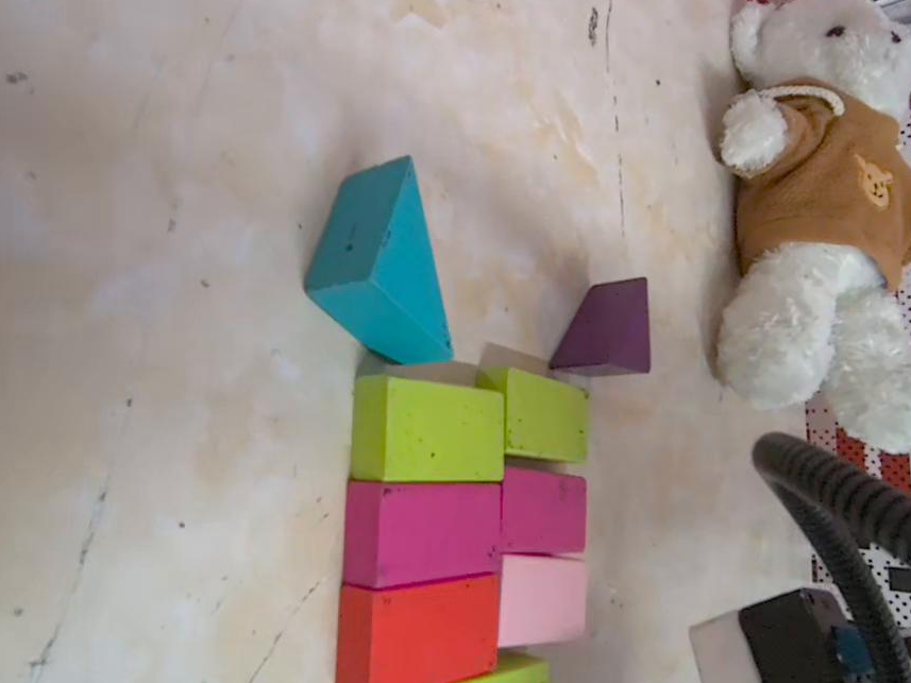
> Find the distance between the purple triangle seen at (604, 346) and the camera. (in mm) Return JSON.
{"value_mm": 304}
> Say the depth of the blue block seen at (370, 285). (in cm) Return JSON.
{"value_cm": 19.3}
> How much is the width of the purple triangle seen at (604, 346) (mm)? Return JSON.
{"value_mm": 34}
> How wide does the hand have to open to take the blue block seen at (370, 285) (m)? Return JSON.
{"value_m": 0.038}
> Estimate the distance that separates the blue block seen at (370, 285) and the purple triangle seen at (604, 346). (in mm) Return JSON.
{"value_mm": 143}
